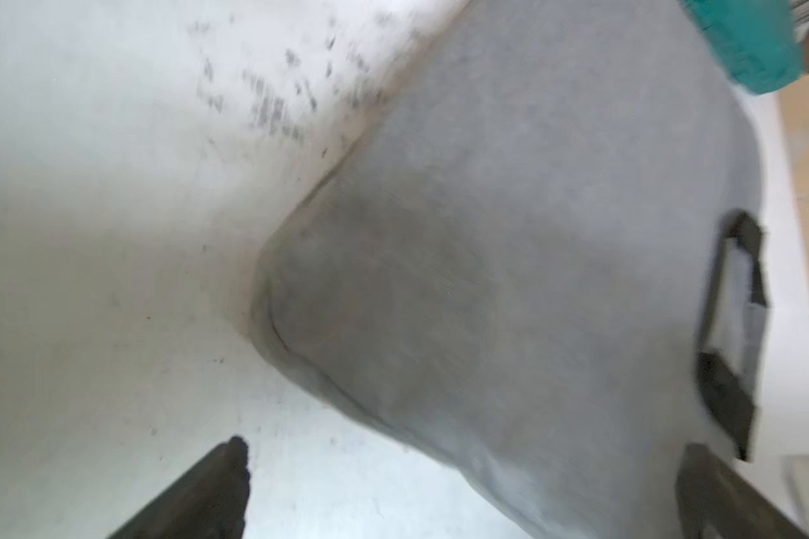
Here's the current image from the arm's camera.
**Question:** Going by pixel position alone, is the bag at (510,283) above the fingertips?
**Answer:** yes

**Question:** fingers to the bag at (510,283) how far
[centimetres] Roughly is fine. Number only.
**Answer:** 11

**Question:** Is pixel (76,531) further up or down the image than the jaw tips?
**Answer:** down

